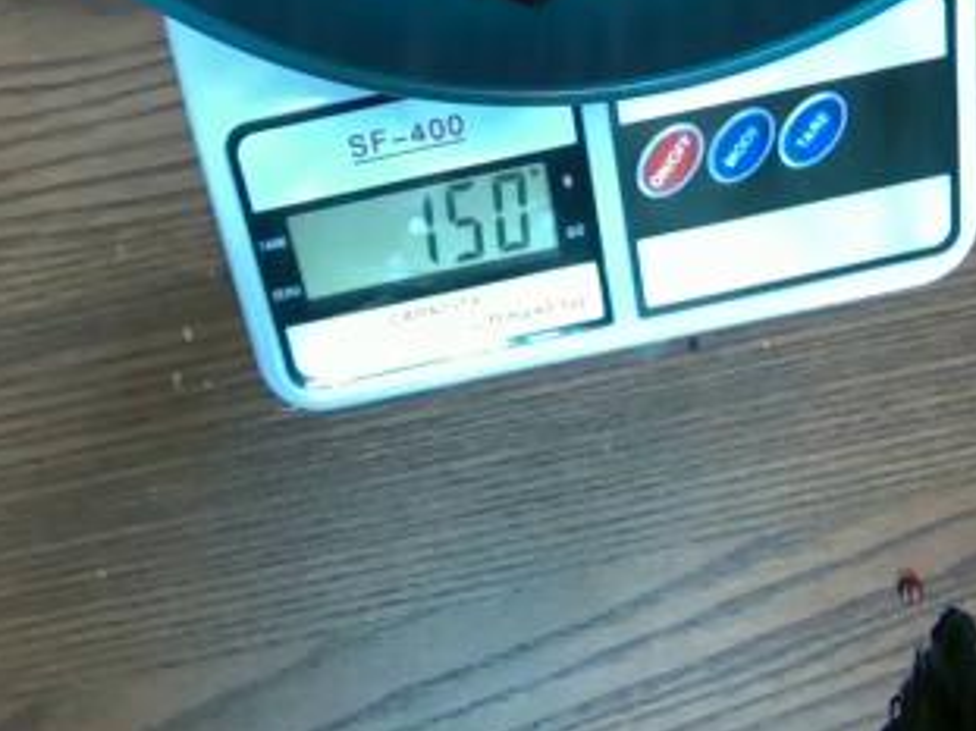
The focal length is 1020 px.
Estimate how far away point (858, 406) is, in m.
0.235
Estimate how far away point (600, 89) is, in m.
0.118
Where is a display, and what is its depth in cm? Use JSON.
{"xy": [466, 221], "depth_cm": 20.5}
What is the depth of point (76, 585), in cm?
23.9
